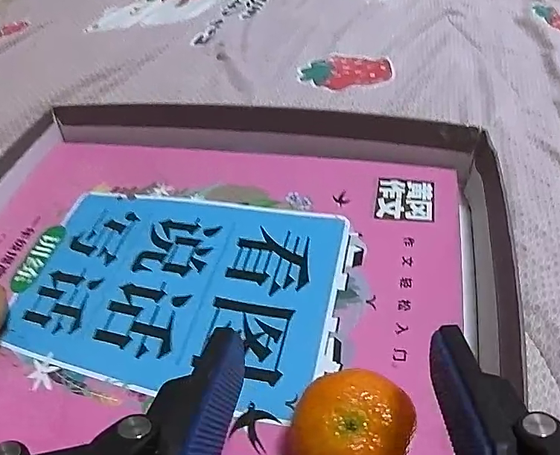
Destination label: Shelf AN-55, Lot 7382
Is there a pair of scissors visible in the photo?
No, there is not.
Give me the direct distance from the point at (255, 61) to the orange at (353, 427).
31.7cm
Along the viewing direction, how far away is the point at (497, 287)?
17.9cm
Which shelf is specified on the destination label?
Shelf AN-55
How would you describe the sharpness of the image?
The image is somewhat soft and grainy, although the large printed characters remain legible.
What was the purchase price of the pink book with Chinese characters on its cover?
The photo does not show what was paid for the book, so I cannot tell.
